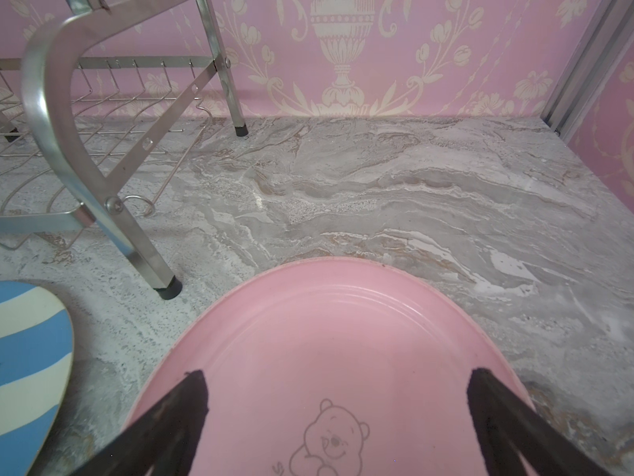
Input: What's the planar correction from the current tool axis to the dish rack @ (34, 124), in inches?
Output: left: 5.3 / up: 2.9
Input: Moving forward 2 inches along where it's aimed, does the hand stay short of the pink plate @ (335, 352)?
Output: yes
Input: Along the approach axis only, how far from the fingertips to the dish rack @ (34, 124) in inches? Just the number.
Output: 2.7
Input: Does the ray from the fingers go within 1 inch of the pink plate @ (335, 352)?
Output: no
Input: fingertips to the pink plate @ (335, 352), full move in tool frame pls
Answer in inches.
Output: right: 0.1 / down: 2.3 / forward: 2.5
